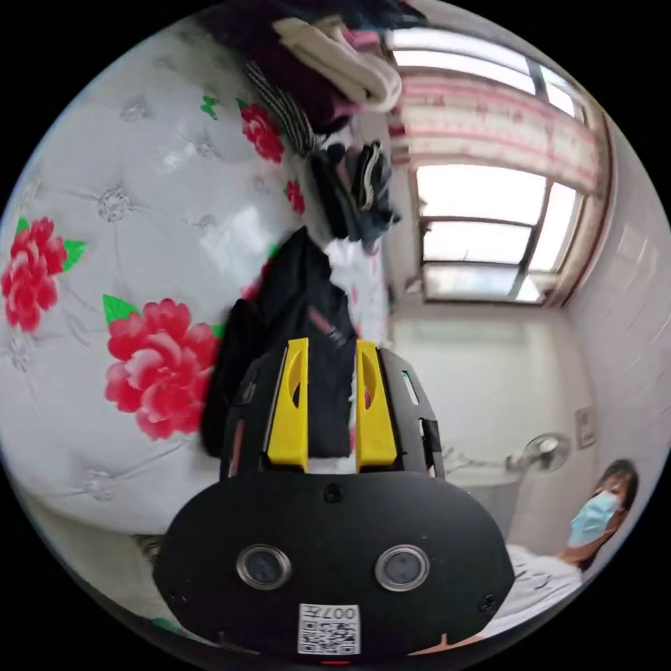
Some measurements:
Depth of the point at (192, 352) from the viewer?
0.145 metres
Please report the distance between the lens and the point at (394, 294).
2.095 metres
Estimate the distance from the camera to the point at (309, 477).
0.050 metres
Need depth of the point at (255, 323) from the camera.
0.195 metres
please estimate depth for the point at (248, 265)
0.209 metres
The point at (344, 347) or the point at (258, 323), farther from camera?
the point at (344, 347)
